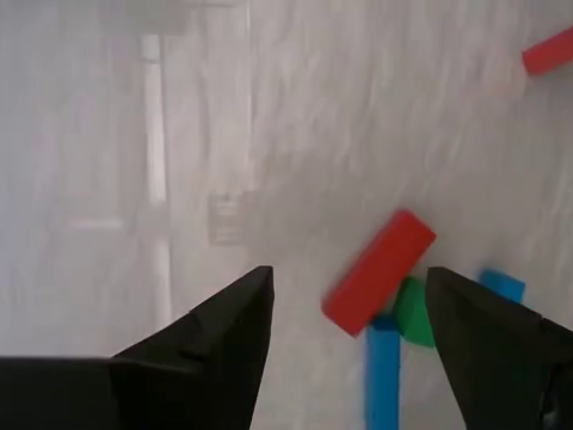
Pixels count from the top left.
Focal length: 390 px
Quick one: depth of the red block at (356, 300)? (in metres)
0.214 metres
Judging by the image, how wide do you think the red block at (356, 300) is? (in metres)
0.027 metres
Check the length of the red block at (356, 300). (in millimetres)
73 millimetres
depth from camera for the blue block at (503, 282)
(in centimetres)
21.8 centimetres
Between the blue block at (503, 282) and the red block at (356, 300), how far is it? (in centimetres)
8.5 centimetres
